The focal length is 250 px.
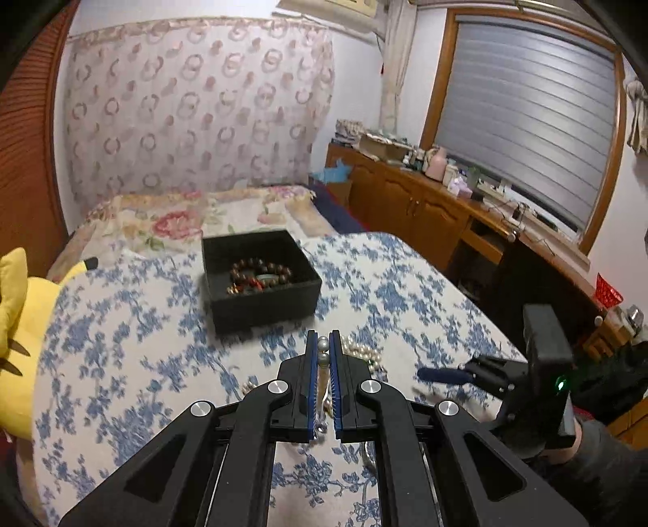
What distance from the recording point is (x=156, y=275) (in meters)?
0.32

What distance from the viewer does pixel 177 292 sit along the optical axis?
301 mm

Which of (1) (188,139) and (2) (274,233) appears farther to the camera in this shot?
(1) (188,139)

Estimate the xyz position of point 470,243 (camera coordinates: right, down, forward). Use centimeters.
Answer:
(81.2, -17.9, 119.9)

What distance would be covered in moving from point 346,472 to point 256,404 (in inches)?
6.87

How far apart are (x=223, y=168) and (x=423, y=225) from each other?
162.4 centimetres

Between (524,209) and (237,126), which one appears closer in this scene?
(524,209)

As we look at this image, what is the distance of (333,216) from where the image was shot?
50.50 inches

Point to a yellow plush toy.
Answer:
(20, 324)

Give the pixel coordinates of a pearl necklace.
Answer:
[323,365]

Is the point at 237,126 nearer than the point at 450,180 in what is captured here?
No

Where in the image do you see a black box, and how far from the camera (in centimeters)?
[259,276], 35.0 centimeters

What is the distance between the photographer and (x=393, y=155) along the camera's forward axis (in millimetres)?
1666

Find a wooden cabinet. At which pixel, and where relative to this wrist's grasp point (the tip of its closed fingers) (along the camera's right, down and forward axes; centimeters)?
(425, 203), offset (63.6, -48.6, 128.7)

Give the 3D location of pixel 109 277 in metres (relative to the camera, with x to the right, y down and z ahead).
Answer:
(-0.338, 0.003, 0.285)

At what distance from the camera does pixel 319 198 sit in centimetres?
142.5

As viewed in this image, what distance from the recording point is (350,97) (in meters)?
1.92

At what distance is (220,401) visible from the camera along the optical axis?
0.665 feet

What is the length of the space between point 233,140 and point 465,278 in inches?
81.53

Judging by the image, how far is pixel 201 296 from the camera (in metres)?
0.30

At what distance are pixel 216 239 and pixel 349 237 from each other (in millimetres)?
278
